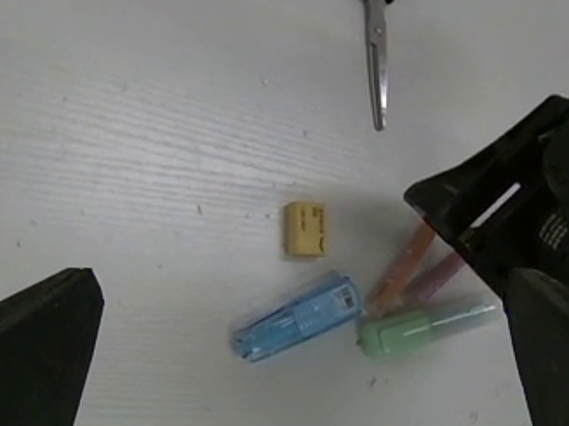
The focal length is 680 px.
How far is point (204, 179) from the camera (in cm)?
39.1
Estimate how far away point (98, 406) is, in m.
0.34
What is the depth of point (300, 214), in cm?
41.1
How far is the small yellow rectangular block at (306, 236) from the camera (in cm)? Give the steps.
Physical size ≈ 3.2 cm
Edge pixels: (306, 202), (306, 256)
Apparent size = 256 - 202 = 54 px
Depth = focal length * physical size / apparent size = 680 * 3.2 / 54 = 40.3 cm
